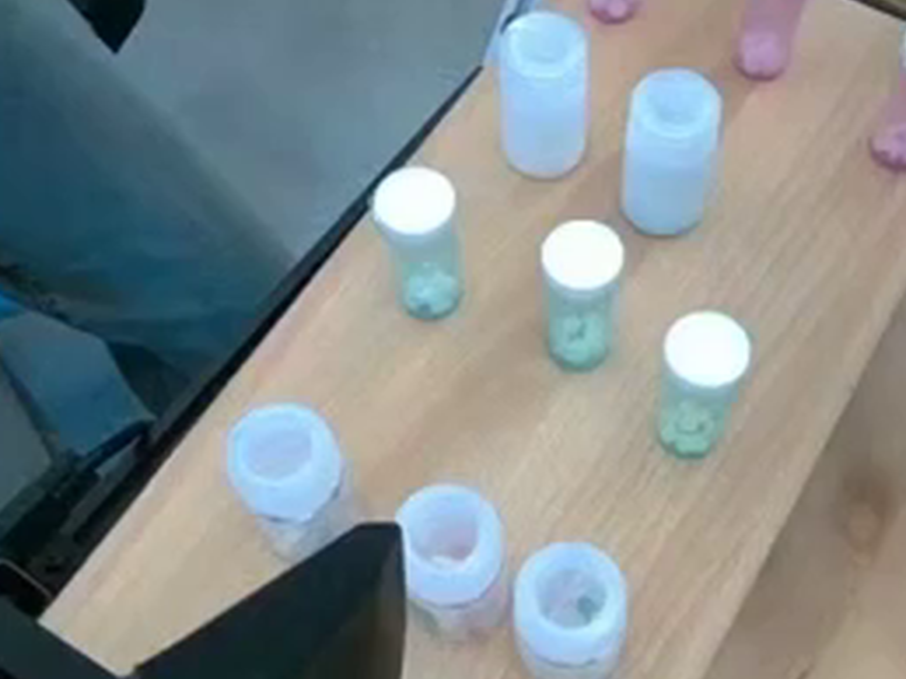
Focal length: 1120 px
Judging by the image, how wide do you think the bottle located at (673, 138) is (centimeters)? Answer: around 3.2 cm
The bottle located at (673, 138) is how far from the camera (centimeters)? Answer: around 40.0 cm
